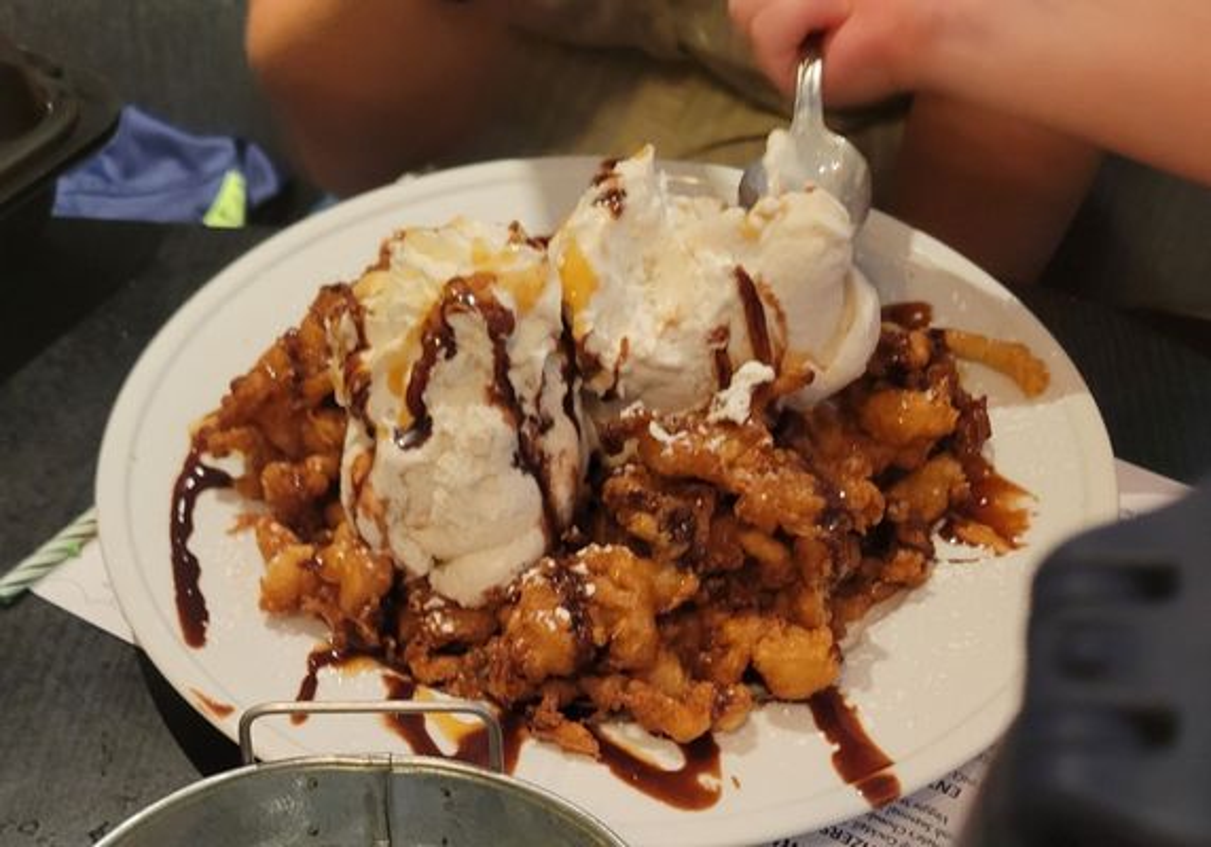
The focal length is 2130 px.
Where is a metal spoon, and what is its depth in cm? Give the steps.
Pixel: (809, 153)
Endpoints: (807, 49), (856, 227)
Size in pixels = sqrt((856 - 807)^2 + (227 - 49)^2) = 185 px
Physical size ≈ 5.3 cm
Distance from the camera = focal length * physical size / size in pixels = 2130 * 5.3 / 185 = 61.0 cm
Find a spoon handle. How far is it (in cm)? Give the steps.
Pixel: (809, 92)
Endpoints: (801, 134), (814, 39)
Size in pixels = sqrt((814 - 801)^2 + (134 - 39)^2) = 96 px
Physical size ≈ 2.8 cm
Distance from the camera = focal length * physical size / size in pixels = 2130 * 2.8 / 96 = 62.1 cm
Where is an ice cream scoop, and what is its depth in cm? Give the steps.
Pixel: (460, 405)
Endpoints: (452, 223), (464, 604)
Size in pixels = sqrt((464 - 452)^2 + (604 - 223)^2) = 381 px
Physical size ≈ 9.7 cm
Distance from the camera = focal length * physical size / size in pixels = 2130 * 9.7 / 381 = 54.2 cm
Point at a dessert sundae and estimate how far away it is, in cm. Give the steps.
Pixel: (612, 454)
Endpoints: (206, 454), (1044, 384)
Size in pixels = sqrt((1044 - 206)^2 + (454 - 384)^2) = 841 px
Physical size ≈ 21.8 cm
Distance from the camera = focal length * physical size / size in pixels = 2130 * 21.8 / 841 = 55.2 cm
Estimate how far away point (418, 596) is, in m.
0.554
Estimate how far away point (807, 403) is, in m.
0.580
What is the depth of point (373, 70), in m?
0.788
